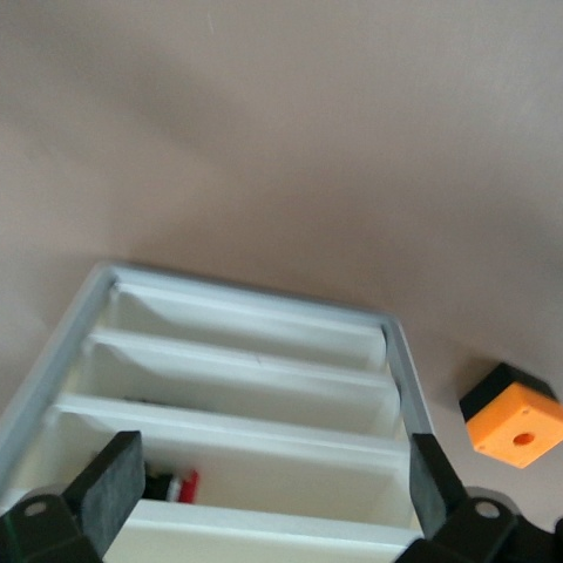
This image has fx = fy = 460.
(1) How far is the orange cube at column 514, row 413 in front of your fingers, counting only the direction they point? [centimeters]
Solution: 27.7cm
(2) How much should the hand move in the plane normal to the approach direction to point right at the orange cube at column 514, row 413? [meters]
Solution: 0.217m to the right and 0.088m down
